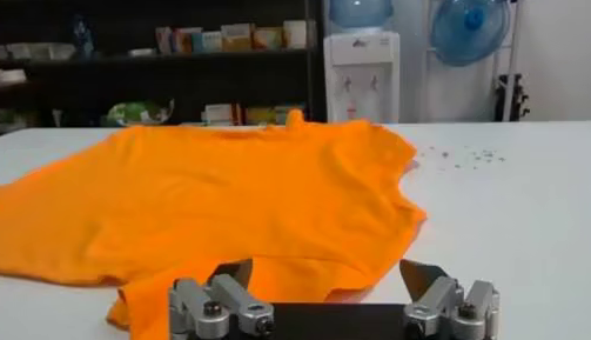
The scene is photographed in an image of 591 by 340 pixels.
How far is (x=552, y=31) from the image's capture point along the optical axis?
1.672 metres

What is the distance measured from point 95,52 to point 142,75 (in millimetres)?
248

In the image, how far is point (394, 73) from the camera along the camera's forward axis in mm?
1558

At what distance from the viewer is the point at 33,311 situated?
279 mm

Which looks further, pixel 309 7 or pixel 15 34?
pixel 15 34

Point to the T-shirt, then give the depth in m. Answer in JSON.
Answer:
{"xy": [234, 200], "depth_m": 0.406}

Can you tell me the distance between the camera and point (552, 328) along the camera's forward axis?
217 millimetres

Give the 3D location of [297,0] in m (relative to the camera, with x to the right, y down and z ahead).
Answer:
(0.013, -0.789, 1.803)

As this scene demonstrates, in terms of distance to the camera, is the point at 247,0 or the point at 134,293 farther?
the point at 247,0

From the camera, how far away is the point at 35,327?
0.262 metres

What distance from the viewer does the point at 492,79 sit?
5.856ft

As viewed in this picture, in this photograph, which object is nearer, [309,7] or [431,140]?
[431,140]

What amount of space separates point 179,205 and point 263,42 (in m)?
1.556

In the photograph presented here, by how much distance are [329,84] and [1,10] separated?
1.870 m

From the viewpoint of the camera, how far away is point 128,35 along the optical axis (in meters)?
2.040

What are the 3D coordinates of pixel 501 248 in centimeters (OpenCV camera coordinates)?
(15.8, 6.1, 28.9)

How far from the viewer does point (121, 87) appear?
84.90 inches

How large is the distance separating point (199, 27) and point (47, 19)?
2.870ft
